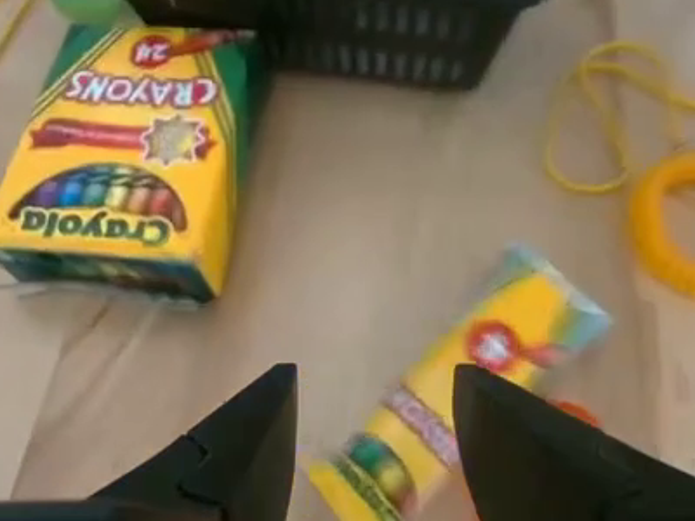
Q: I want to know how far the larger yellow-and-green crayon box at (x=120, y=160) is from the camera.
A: 18.6 centimetres.
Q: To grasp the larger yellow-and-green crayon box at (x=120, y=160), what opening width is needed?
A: 7.6 centimetres.
